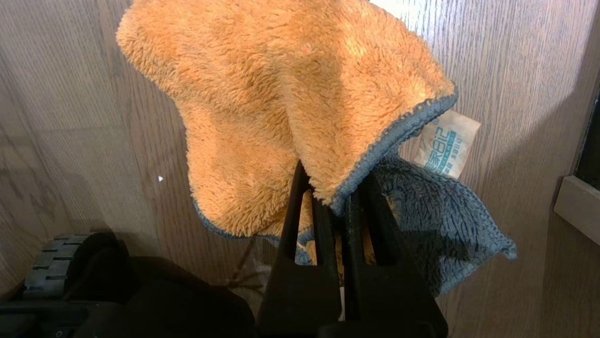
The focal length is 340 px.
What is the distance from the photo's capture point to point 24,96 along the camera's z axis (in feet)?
1.420

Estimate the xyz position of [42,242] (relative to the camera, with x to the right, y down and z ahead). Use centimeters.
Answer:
(-41.1, 11.7, 52.4)

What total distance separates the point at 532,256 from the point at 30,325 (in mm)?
686

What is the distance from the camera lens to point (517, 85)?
0.432 metres

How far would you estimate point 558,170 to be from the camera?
1.587 ft

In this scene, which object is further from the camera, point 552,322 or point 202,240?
point 552,322

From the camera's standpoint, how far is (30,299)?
394mm

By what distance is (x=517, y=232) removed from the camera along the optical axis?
524 mm

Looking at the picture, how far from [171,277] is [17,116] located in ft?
1.037

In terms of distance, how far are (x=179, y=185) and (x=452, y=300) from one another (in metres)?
0.499

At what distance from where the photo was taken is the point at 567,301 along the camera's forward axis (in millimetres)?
586

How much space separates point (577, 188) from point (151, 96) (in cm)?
60.0

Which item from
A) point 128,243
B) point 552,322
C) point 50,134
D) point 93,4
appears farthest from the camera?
point 552,322

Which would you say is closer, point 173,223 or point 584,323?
point 173,223

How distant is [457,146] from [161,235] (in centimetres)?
46.0

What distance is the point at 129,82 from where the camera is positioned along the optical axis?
0.426 m

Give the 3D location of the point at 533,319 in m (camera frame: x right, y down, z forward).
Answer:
(0.433, 0.280, 0.603)

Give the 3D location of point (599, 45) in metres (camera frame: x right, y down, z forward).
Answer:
(0.383, -0.157, 0.416)

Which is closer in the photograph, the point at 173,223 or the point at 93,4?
the point at 93,4

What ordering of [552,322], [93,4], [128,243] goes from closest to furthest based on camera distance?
[93,4]
[128,243]
[552,322]

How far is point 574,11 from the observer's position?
1.315 feet

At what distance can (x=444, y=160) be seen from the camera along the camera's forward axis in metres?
0.470

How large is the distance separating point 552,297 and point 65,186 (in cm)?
82.9
